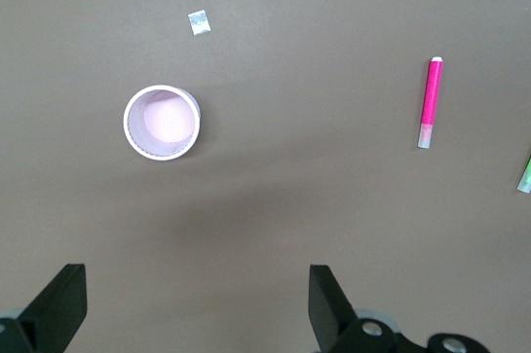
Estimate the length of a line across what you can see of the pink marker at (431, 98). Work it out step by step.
Actual size ≈ 13.2 cm
Edge pixels: (424, 148), (437, 57)
Size in pixels = √((437 − 424)² + (148 − 57)²) = 92 px
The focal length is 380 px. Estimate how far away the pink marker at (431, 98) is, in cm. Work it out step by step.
Depth = focal length × actual size / size in pixels = 380 × 13.2 / 92 = 54.5 cm
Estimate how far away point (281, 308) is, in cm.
58.9
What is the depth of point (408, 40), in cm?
53.1
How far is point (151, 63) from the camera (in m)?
0.529
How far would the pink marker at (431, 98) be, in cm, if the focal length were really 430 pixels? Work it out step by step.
Depth = focal length × actual size / size in pixels = 430 × 13.2 / 92 = 61.7 cm
